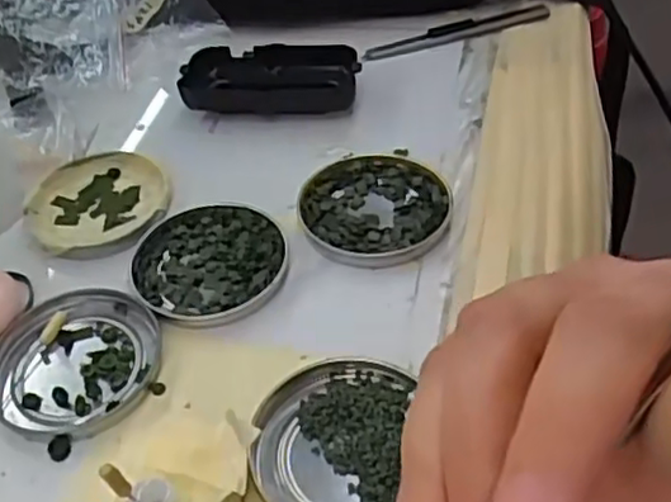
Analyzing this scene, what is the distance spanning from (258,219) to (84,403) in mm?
128

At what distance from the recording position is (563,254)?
0.406m

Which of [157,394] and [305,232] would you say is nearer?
[157,394]

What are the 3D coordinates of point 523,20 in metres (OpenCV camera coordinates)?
(0.129, -0.159, 0.555)

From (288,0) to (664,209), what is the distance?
29.49 inches

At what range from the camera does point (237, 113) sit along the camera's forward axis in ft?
1.629

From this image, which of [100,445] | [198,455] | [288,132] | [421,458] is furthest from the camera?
[288,132]

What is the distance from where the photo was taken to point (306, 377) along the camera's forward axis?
1.157 ft

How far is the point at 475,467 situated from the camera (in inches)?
6.36

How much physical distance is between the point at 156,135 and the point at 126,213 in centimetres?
7.4

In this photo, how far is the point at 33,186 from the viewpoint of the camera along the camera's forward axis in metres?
0.450

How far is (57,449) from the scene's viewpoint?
335 mm

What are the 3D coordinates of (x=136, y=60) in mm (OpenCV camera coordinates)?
(-142, -136, 557)

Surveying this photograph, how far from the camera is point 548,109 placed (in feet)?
1.571

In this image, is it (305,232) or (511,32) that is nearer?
(305,232)

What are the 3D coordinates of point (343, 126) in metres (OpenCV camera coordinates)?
(0.005, -0.078, 0.496)

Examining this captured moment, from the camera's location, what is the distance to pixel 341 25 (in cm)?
57.4

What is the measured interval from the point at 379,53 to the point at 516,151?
142 millimetres

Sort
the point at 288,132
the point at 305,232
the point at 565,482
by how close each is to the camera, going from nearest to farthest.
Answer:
the point at 565,482, the point at 305,232, the point at 288,132

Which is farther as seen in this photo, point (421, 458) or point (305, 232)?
point (305, 232)

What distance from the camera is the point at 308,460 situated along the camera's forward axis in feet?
1.085

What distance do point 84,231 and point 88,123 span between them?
97 mm

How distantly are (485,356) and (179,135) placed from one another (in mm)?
369
